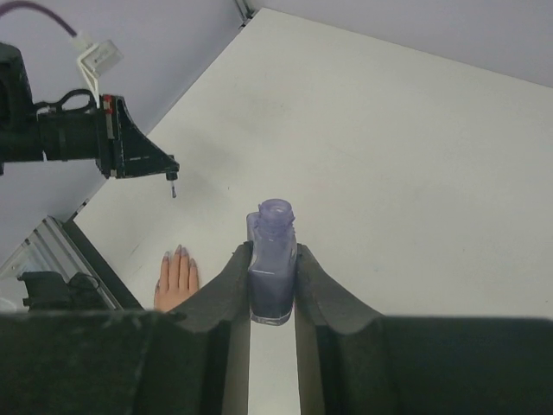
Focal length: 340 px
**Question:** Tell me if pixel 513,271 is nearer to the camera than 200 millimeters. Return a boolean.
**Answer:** false

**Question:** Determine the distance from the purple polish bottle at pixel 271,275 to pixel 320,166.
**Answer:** 51.5 centimeters

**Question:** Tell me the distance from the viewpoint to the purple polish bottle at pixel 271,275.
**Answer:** 11.5 centimeters

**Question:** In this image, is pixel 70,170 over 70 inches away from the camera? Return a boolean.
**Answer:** false

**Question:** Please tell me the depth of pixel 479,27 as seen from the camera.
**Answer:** 52.4 centimeters

